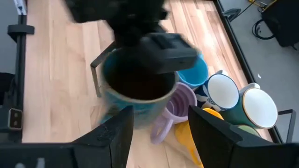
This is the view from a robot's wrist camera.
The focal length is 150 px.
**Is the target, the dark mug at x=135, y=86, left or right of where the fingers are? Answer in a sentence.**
The side of the gripper that the dark mug at x=135, y=86 is on is the left.

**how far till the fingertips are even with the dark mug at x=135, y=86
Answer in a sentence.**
Along the tool axis, the dark mug at x=135, y=86 sits beyond the tool tip by 0.131 meters.

